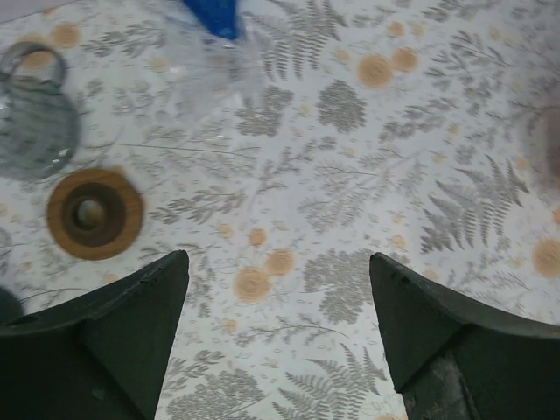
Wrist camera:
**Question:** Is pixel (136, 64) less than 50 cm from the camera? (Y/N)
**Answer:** Y

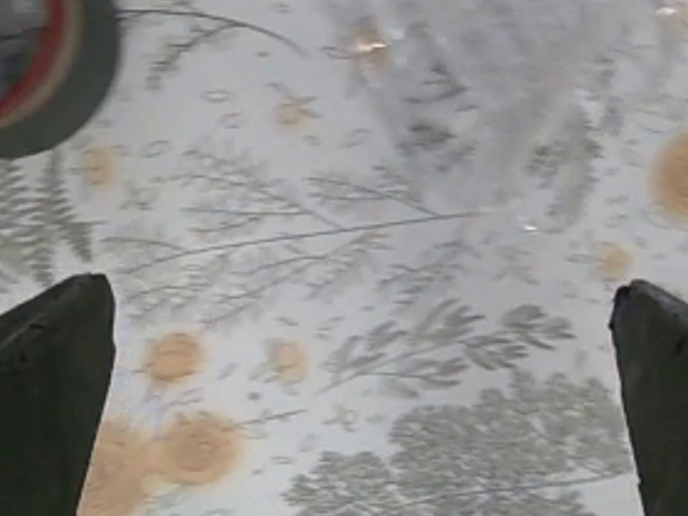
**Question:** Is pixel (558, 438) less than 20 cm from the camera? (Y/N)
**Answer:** N

